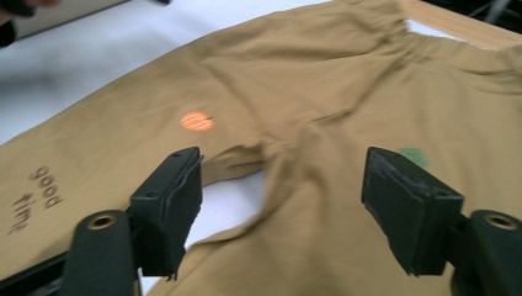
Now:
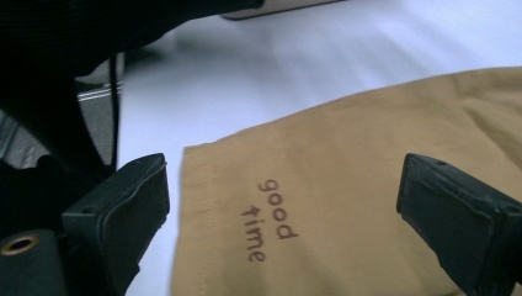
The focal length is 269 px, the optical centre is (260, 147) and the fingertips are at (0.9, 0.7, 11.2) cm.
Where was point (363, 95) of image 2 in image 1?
[125, 77]
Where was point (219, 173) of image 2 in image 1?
out of view
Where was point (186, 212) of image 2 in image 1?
out of view
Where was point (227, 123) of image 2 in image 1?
out of view
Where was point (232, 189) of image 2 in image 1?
[2, 187]
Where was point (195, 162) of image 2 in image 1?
out of view
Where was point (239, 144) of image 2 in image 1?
[7, 149]
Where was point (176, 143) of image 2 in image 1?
out of view
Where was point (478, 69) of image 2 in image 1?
[208, 34]
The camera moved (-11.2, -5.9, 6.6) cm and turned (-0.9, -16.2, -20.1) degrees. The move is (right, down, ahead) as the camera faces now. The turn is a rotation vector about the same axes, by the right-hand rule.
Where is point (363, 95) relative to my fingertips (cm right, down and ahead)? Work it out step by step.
Same point in image 1: (125, 77)
Lens distortion: small
With the camera's turn undone = (125, 77) rotated by (0.9, 16.2, 20.1) degrees = (238, 52)
Parallax in x = 238 - 363 = -125 px
Pixels from centre = 238 - 260 = -22 px
Depth = (focal length * move right - pixels from centre * move ahead) / parallax = (269 * (-11.2) - (-22) * 6.6) / (-125) = (-3012.8 - (-145.2)) / (-125) = -2867.6 / (-125) = 22.9 cm
Right of the camera: about 8.9 cm
Down from the camera: about -4.5 cm
From the fingertips = (right, down, depth) - fingertips = (8.9, -4.5, 22.9) - (0.9, 0.7, 11.2) = (8.0, -5.2, 11.7) cm
Would closing now pinch that exact spot? no
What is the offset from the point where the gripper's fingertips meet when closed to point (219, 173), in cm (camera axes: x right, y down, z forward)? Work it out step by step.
Same point in image 1: out of view, so can't triangulate
Depth: about 19.0 cm
Right of the camera = (x - centre x) * depth / focal length = (219 - 260) * 19.0 / 269 = -2.9 cm
Down from the camera = (y - centre y) * depth / focal length = (173 - 147) * 19.0 / 269 = 1.8 cm
From the fingertips = (right, down, depth) - fingertips = (-2.9, 1.8, 19.0) - (0.9, 0.7, 11.2) = (-3.8, 1.1, 7.8) cm
Would closing now pinch that exact spot? no
